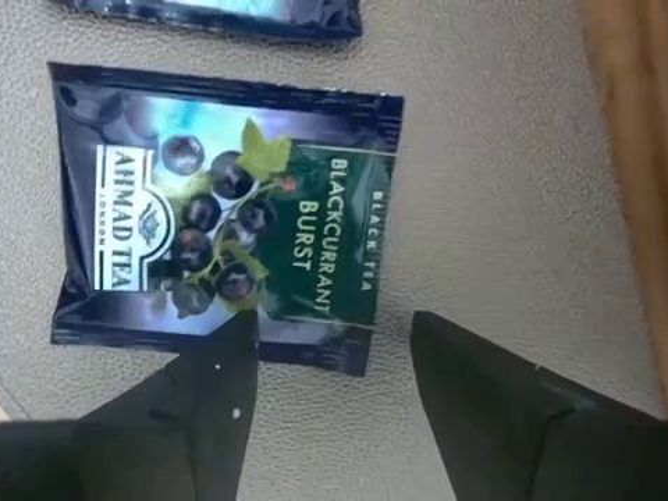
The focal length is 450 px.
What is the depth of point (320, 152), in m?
0.103
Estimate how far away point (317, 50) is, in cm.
10.7
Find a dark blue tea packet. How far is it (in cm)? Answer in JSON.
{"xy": [226, 173], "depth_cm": 10.1}
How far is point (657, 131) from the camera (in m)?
0.099
